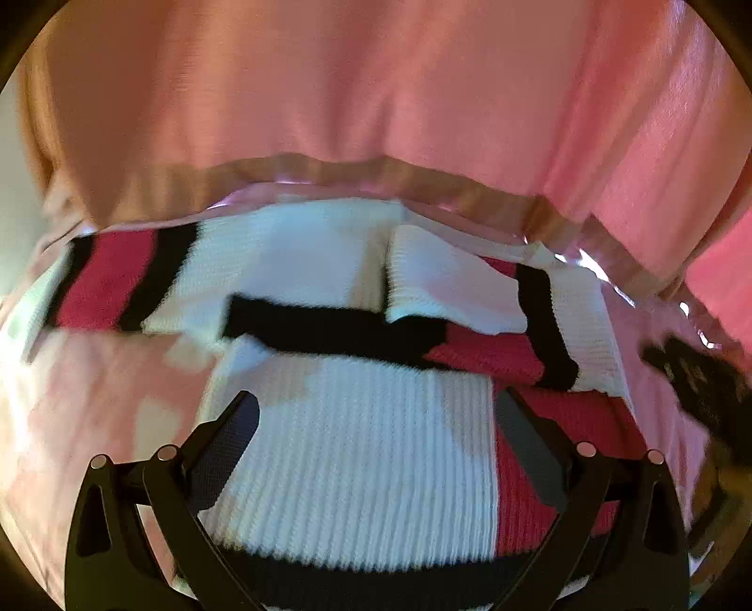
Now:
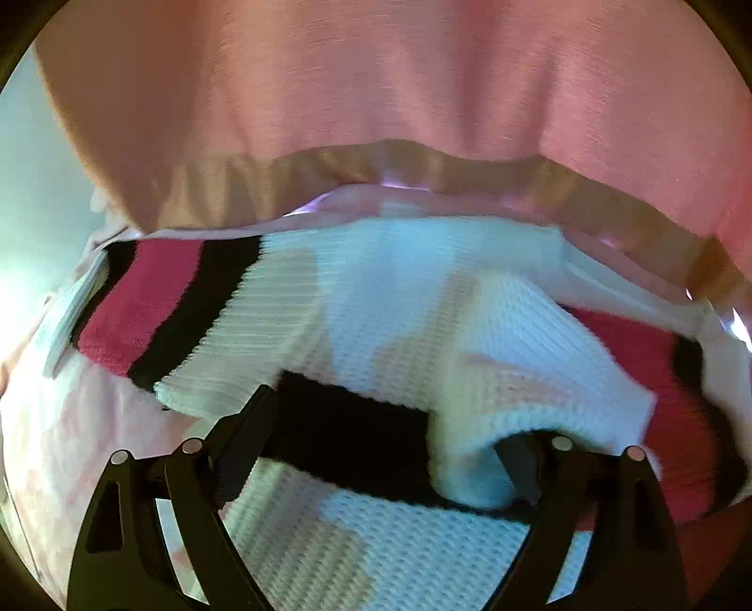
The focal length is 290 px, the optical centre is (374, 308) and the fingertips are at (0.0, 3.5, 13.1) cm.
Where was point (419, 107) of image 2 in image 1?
[302, 132]
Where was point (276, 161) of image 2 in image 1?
[209, 170]
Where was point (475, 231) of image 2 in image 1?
[343, 207]
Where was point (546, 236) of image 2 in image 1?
[391, 207]
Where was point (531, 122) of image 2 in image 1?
[377, 136]
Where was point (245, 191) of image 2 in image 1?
[183, 192]
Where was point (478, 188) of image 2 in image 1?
[342, 180]
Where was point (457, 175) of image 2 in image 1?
[327, 173]
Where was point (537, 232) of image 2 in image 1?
[384, 204]
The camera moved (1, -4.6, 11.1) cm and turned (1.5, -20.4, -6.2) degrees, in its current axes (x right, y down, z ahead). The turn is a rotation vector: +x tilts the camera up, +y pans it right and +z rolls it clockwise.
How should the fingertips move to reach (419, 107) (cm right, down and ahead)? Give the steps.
Match in image 1: (302, 132)
Lens distortion: too large to triangulate
Depth ≈ 16.4 cm
Right of the camera ≈ 3.1 cm
Down from the camera ≈ -13.9 cm
From the fingertips = (right, down, depth) - fingertips = (3.1, -13.9, 16.4) - (0.0, 3.5, 13.1) = (3.1, -17.4, 3.3) cm
Between the fingers? no
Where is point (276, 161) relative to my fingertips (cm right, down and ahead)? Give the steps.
Match in image 1: (209, 170)
Lens distortion: too large to triangulate
Depth ≈ 19.8 cm
Right of the camera ≈ -7.7 cm
Down from the camera ≈ -11.5 cm
From the fingertips = (right, down, depth) - fingertips = (-7.7, -11.5, 19.8) - (0.0, 3.5, 13.1) = (-7.7, -15.0, 6.7) cm
Between the fingers? no
